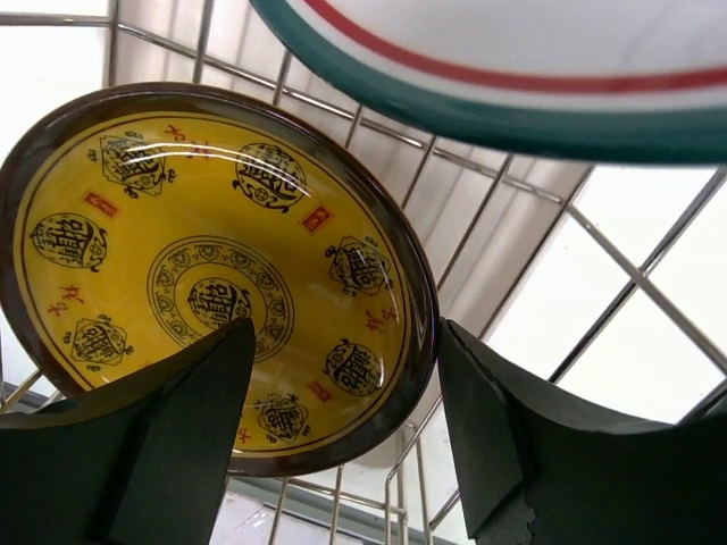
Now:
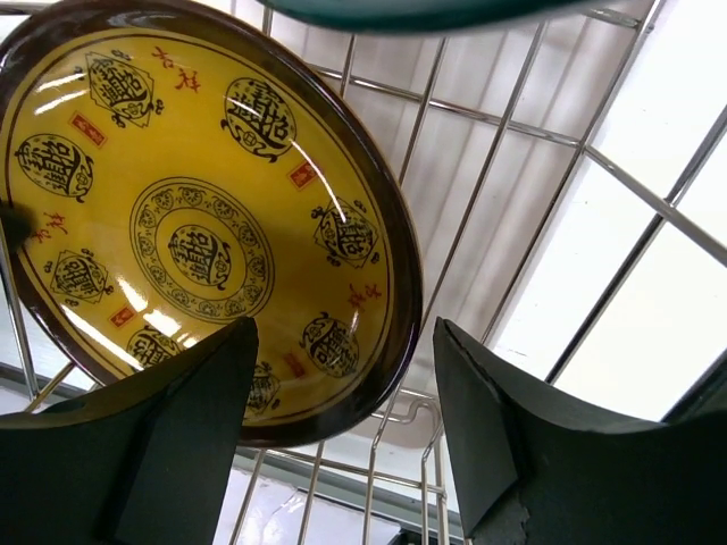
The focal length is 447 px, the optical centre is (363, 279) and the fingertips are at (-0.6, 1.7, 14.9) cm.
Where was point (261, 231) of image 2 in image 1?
[279, 274]
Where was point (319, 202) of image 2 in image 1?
[332, 242]
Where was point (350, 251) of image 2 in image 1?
[364, 281]
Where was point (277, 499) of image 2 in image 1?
[242, 514]
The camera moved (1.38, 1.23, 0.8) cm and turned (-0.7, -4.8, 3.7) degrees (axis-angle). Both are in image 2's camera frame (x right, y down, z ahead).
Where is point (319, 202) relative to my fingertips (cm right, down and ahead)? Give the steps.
In image 1: (332, 242)
Lens distortion: small
With the camera's turn undone = (332, 242) rotated by (0.7, 4.8, -3.7) degrees = (367, 237)
Disparity in x = 367 − 319 = 48 px
Pixels from centre = 367 − 363 = 4 px
Depth = (focal length × move right − pixels from centre × move ahead) ÷ disparity = (447 × 1.38 − 4 × 0.8) ÷ 48 = (616.86 − 3.2) ÷ 48 = 613.66 ÷ 48 = 12.8 cm
Right of the camera = (x − centre x) × depth ÷ focal length = (319 − 363) × 12.8 ÷ 447 = -1.3 cm
Down from the camera = (y − centre y) × depth ÷ focal length = (202 − 279) × 12.8 ÷ 447 = -2.2 cm
Offset = (right, down, depth) − fingertips = (-1.3, -2.2, 12.8) − (-0.6, 1.7, 14.9) = (-0.7, -3.9, -2.1) cm
Between the fingers? no
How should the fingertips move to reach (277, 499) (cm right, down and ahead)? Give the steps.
In image 1: (242, 514)
Lens distortion: small
With the camera's turn undone = (242, 514) rotated by (0.7, 4.8, -3.7) degrees = (297, 509)
Disparity in x = 297 − 277 = 20 px
Pixels from centre = 297 − 363 = -66 px
Depth = (focal length × move right − pixels from centre × move ahead) ÷ disparity = (447 × 1.38 − (-66) × 0.8) ÷ 20 = (616.86 − (-52.8)) ÷ 20 = 669.66 ÷ 20 = 33.5 cm
Right of the camera ≈ -6.5 cm
Down from the camera ≈ 16.7 cm
Offset = (right, down, depth) − fingertips = (-6.5, 16.7, 33.5) − (-0.6, 1.7, 14.9) = (-5.9, 15.0, 18.6) cm
Between the fingers? no
